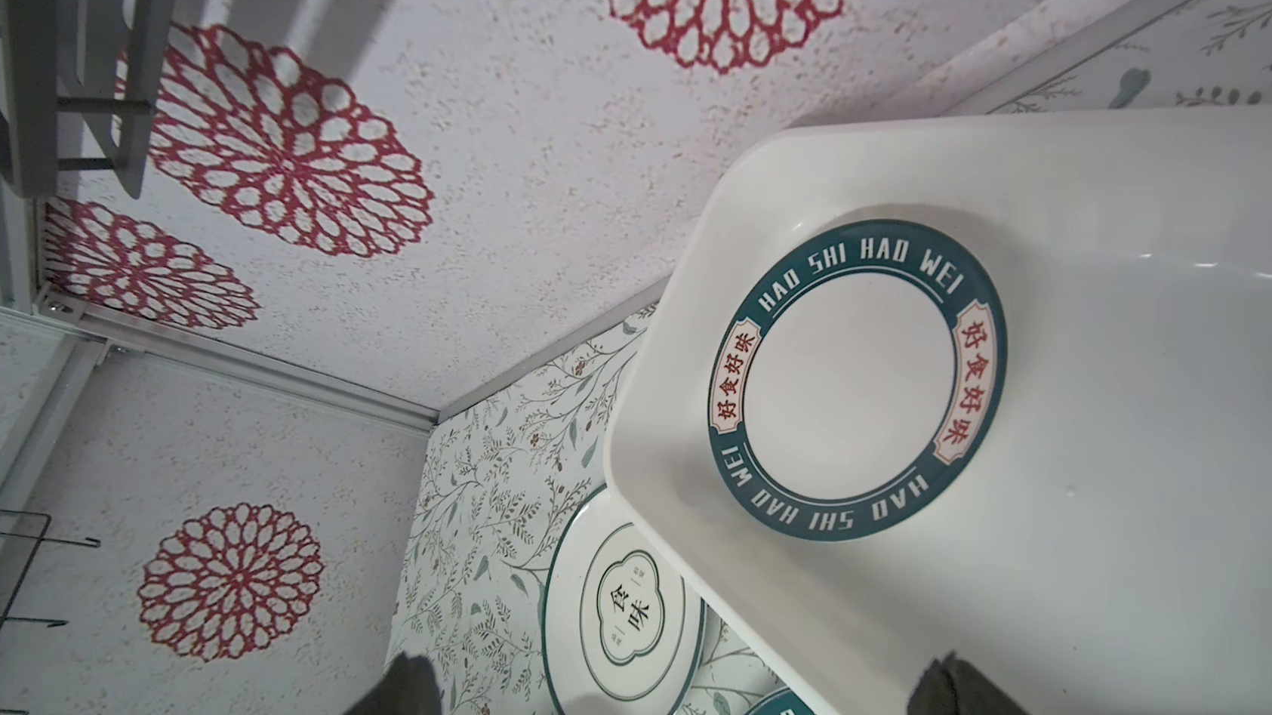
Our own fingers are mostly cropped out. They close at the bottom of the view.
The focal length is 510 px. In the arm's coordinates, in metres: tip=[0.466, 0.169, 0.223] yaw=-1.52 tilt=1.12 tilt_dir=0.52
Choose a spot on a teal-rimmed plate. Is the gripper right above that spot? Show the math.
Teal-rimmed plate: at (856, 380)
Spot straight below the gripper: (994, 688)
Offset right in the image ≈ -0.038 m
Offset up in the image ≈ 0.158 m
Image right, in the arm's axes = (cos(yaw), sin(yaw)) = (cos(-1.52), sin(-1.52)) = (0.051, -0.999)
Image up, in the arm's axes = (-sin(yaw), cos(yaw)) = (0.999, 0.051)
Move = offset right · image right + offset up · image up = -0.038 · (0.051, -0.999) + 0.158 · (0.999, 0.051) = (0.156, 0.046) m
Target = tip + move = (0.466, 0.169) + (0.156, 0.046) = (0.622, 0.215) m
Length of the move = √(0.156² + 0.046²) = 0.163 m
Lined up (within 0.02 m)? 0.163 ≥ 0.02, so no
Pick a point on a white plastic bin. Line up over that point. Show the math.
White plastic bin: at (1145, 432)
Spot straight below the gripper: (994, 688)
Offset right in the image ≈ 0.081 m
Offset up in the image ≈ 0.092 m
Image right, in the arm's axes = (cos(yaw), sin(yaw)) = (cos(-1.52), sin(-1.52)) = (0.051, -0.999)
Image up, in the arm's axes = (-sin(yaw), cos(yaw)) = (0.999, 0.051)
Move = offset right · image right + offset up · image up = 0.081 · (0.051, -0.999) + 0.092 · (0.999, 0.051) = (0.096, -0.076) m
Target = tip + move = (0.466, 0.169) + (0.096, -0.076) = (0.562, 0.093) m
Length of the move = √(0.096² + (-0.076)²) = 0.122 m
Lined up to begin with (within 0.02 m)? 0.122 ≥ 0.02, so no
